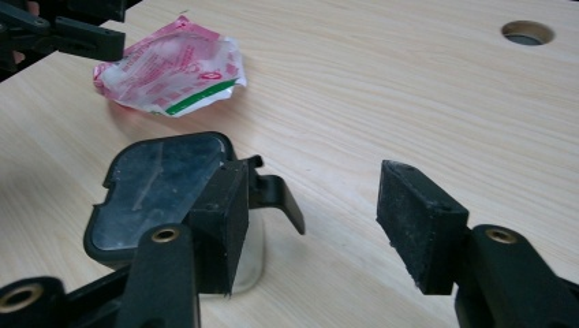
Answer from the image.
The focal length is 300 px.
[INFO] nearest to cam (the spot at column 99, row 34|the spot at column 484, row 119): the spot at column 99, row 34
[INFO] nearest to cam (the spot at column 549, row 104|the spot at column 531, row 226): the spot at column 531, row 226
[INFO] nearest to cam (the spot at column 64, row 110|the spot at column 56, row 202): the spot at column 56, row 202
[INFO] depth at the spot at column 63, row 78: 0.395m
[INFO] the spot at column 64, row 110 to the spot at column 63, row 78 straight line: 0.073m
